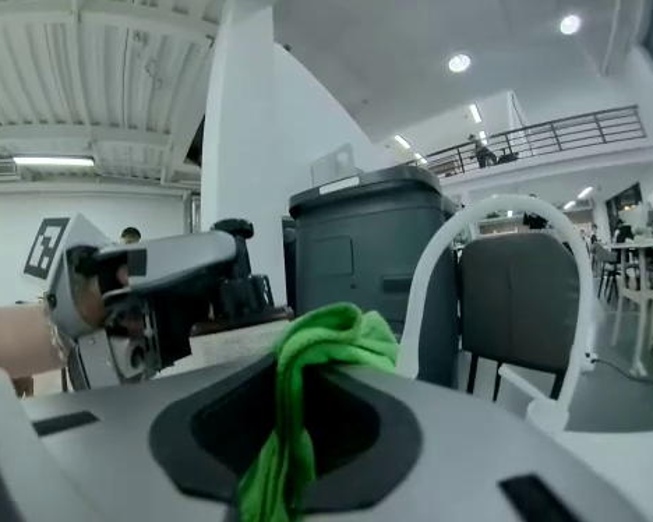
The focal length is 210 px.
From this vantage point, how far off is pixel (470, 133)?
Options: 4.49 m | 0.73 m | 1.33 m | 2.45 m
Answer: 4.49 m
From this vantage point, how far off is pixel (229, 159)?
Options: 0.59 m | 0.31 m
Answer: 0.59 m
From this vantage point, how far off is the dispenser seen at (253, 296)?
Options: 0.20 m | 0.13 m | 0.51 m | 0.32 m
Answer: 0.13 m
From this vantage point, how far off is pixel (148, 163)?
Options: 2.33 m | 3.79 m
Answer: 2.33 m
